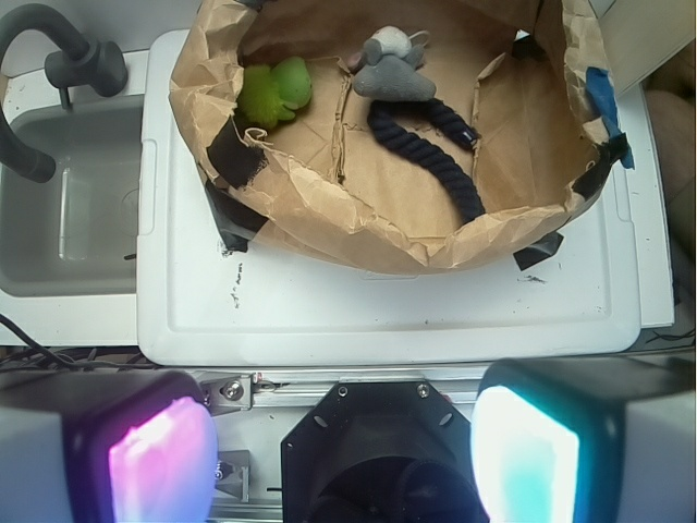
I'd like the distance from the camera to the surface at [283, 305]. 29.0 cm.
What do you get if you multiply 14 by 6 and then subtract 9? You get 75, since 14 times 6 is 84 and 84 minus 9 is 75.
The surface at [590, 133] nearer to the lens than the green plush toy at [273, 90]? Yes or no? Yes.
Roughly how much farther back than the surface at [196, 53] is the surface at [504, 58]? 9.7 cm.
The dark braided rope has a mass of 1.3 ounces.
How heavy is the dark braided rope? The dark braided rope has a mass of 1.3 ounces.
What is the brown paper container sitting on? A white plastic lid or board
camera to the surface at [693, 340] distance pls 28.3 cm.
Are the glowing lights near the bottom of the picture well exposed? No, they are so bright that parts of them are washed out to white.
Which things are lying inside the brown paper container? A green toy, a grey toy and a dark rope
